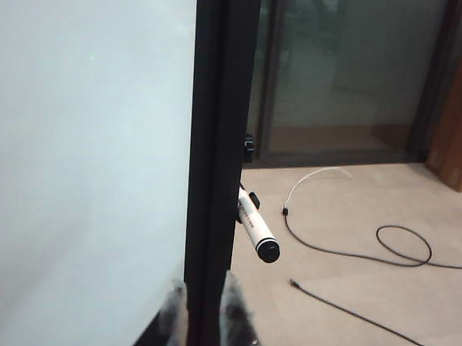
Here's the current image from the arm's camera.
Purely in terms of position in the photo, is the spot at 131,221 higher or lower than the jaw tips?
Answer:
higher
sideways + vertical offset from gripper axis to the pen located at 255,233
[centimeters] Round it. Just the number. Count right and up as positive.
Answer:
[2, -9]
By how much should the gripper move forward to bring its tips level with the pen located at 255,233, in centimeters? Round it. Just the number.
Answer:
12
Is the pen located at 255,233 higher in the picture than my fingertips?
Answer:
yes
